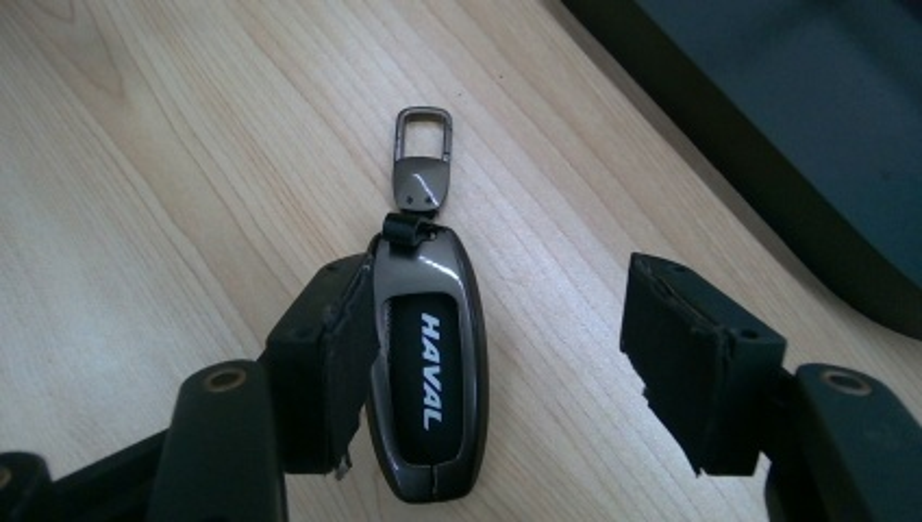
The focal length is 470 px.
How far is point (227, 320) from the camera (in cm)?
16.8
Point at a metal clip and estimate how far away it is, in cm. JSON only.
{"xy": [420, 170], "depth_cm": 17.2}
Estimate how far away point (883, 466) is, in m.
0.05
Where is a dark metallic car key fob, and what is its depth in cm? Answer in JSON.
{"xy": [427, 401], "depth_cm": 14.9}
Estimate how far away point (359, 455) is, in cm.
16.2
